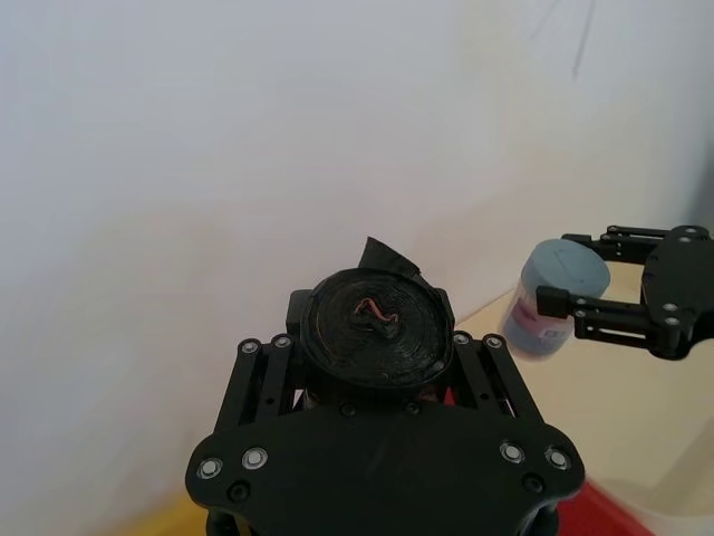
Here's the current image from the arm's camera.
the point at column 633, row 118 depth: 56 centimetres.
depth of the point at column 479, row 403: 13 centimetres.
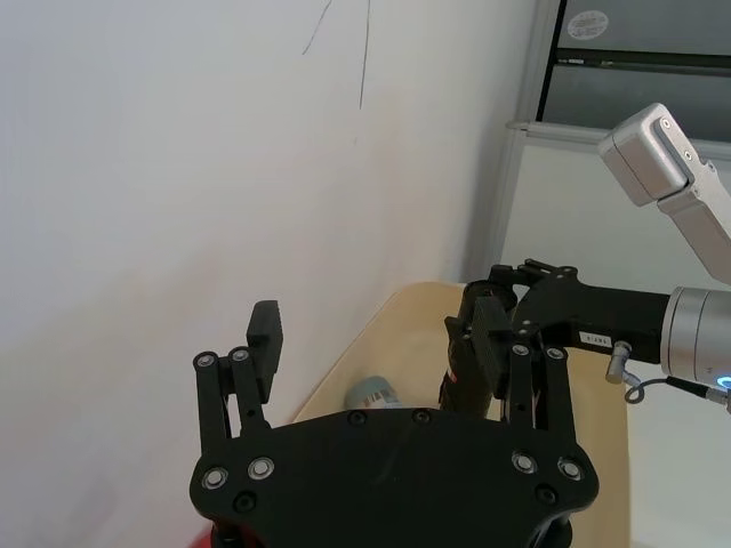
the point at column 688, row 19 depth: 107 centimetres.
depth of the point at column 347, row 134: 37 centimetres.
